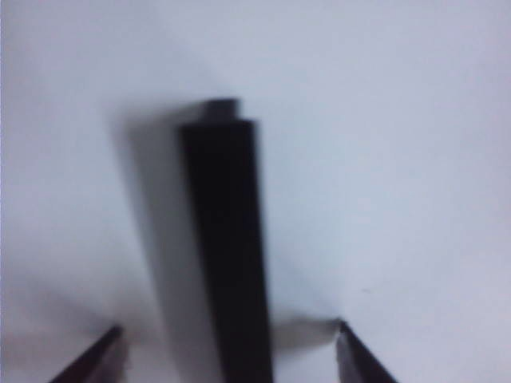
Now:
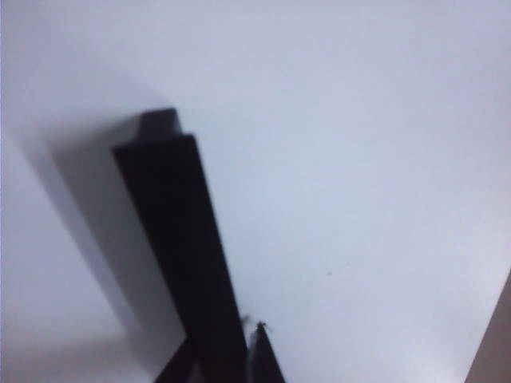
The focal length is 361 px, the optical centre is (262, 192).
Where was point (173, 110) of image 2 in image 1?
moved
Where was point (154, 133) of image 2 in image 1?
on the gripper
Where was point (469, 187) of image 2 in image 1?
out of view
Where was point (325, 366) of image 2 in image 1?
out of view
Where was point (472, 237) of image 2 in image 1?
out of view
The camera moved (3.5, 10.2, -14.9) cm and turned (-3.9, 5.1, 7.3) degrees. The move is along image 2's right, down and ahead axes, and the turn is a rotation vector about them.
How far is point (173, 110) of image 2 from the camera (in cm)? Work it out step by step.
In image 1: it moved, so can't triangulate
Estimated depth ≈ 7.2 cm
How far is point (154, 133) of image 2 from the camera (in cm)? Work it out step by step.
In image 1: it moves with the camera, so can't triangulate
Estimated depth ≈ 6.3 cm
